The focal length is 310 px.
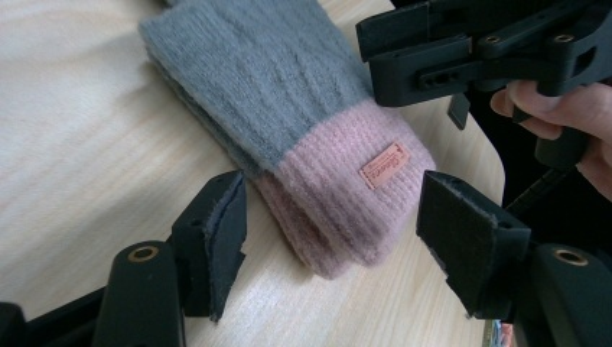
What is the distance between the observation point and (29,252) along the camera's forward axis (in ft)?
0.281

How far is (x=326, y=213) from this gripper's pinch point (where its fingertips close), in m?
0.011

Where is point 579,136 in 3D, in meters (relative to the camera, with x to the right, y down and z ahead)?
(0.154, -0.021, 0.175)

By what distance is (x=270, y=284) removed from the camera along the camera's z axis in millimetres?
124

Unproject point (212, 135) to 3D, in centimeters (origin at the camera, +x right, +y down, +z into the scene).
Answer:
(-3.8, -1.6, 12.8)

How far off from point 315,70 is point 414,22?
79 millimetres

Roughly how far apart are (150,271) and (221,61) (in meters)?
0.088

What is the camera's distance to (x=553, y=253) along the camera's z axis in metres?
0.064

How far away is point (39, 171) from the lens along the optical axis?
93 mm

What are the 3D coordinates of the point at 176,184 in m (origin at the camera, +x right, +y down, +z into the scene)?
(-0.047, 0.004, 0.115)

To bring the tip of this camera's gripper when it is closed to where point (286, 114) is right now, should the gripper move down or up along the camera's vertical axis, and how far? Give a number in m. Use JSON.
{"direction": "up", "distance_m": 0.031}

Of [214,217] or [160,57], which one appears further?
[160,57]

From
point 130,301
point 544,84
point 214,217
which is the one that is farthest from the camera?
point 544,84

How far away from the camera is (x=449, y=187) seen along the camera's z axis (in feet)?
0.287

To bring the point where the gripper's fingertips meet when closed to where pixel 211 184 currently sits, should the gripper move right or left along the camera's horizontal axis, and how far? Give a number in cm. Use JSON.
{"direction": "left", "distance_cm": 3.7}

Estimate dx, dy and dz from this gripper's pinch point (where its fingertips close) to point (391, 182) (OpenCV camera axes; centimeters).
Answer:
(2.8, -0.3, 2.5)

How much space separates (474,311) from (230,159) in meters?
0.099

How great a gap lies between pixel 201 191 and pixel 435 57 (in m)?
0.109

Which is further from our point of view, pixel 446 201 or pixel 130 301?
pixel 446 201

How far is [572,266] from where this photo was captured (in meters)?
0.060

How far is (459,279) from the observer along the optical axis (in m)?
0.082

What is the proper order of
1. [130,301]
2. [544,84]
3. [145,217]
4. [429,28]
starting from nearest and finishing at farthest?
[130,301] < [145,217] < [544,84] < [429,28]

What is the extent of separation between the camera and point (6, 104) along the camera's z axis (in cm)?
9.3

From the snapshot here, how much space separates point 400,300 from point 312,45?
13.6cm

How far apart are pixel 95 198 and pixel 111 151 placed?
0.017 metres

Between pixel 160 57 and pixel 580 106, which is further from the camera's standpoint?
pixel 580 106

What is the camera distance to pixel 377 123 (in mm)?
148
